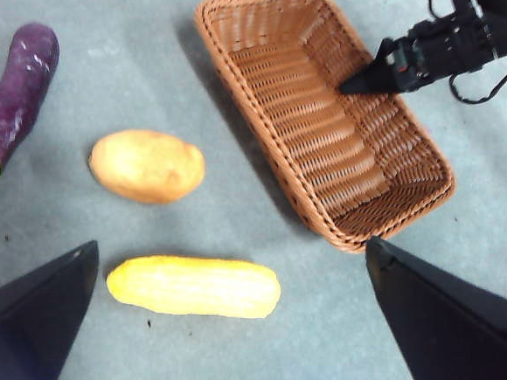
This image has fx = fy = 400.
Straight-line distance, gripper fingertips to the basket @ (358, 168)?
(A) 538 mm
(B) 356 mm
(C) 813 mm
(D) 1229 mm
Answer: (B) 356 mm
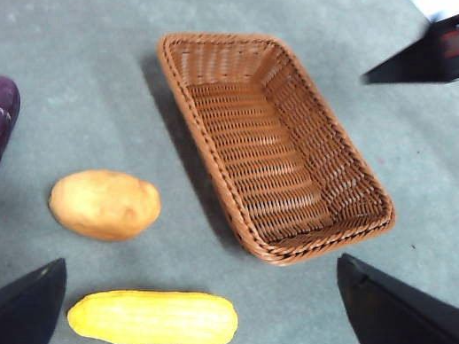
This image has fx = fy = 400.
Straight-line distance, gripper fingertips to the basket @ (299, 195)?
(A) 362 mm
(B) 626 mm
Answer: (A) 362 mm
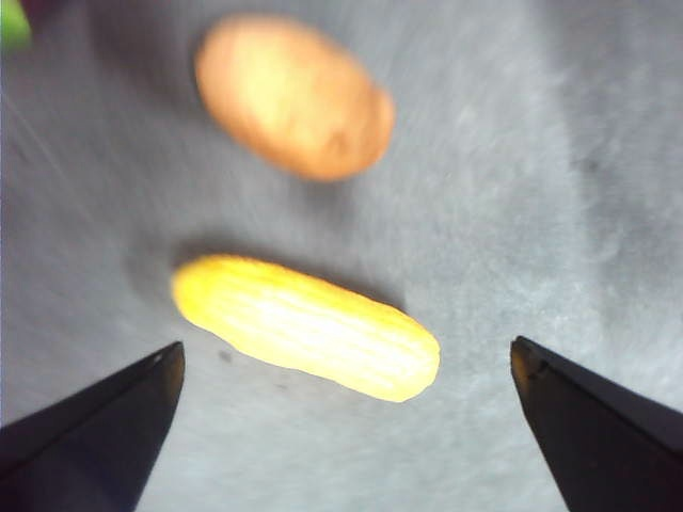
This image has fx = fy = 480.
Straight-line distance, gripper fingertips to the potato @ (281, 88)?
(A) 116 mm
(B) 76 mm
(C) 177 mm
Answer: (A) 116 mm
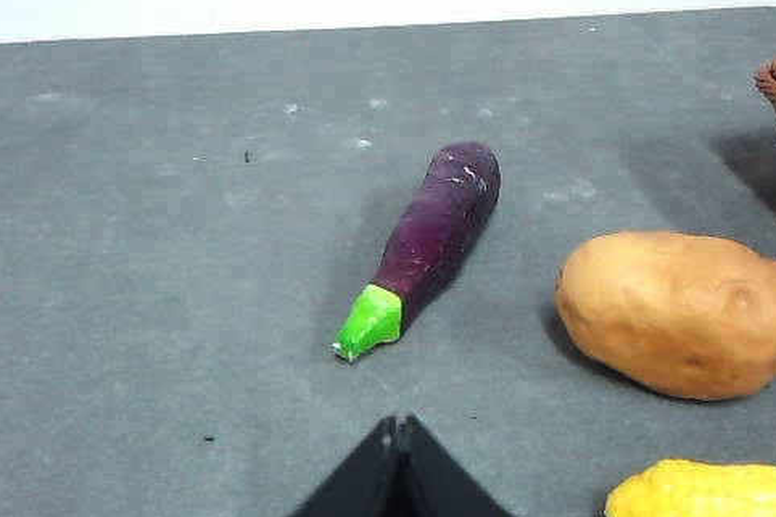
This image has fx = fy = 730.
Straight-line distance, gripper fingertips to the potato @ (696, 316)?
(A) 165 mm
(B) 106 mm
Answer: (A) 165 mm
